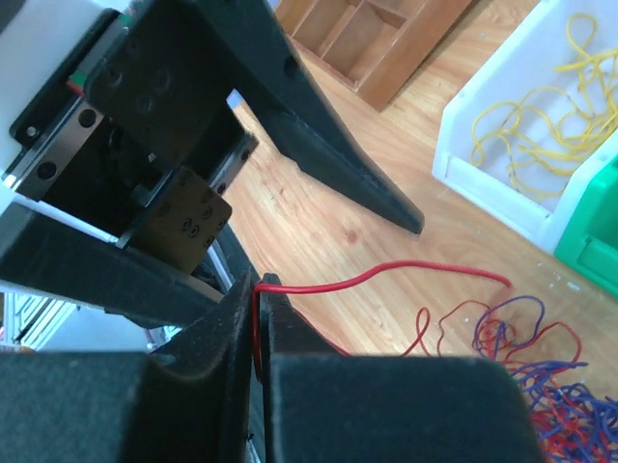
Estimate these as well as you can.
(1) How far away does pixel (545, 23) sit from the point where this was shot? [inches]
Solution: ~12.9 inches.
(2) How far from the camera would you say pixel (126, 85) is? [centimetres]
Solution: ~12.0 centimetres.
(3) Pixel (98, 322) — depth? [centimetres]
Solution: ~67.3 centimetres.
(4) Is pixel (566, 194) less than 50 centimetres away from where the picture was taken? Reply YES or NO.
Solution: YES.
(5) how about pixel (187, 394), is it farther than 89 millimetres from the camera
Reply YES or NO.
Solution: NO.
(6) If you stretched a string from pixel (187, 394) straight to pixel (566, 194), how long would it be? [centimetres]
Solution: ~29.6 centimetres.
